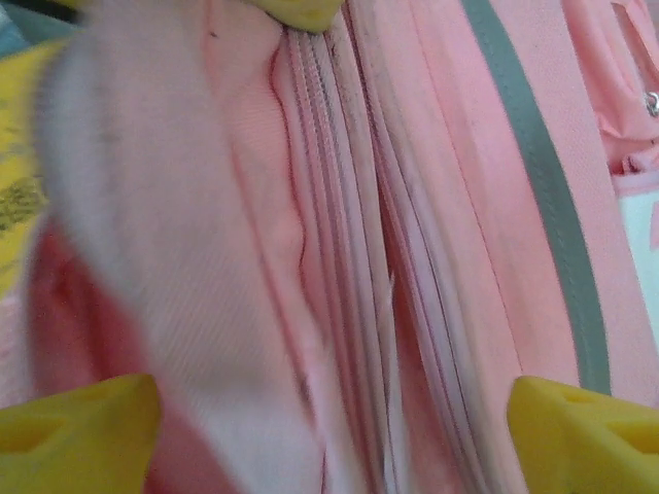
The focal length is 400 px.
Operator: Which is farther out, pixel (631,76) or pixel (635,446)?
Robot: Pixel (631,76).
Operator: Say how far pixel (612,465) is from pixel (1,240).
Robot: 23.3cm.
Operator: So which is further, pixel (612,465) or pixel (1,240)?
Robot: Pixel (1,240).
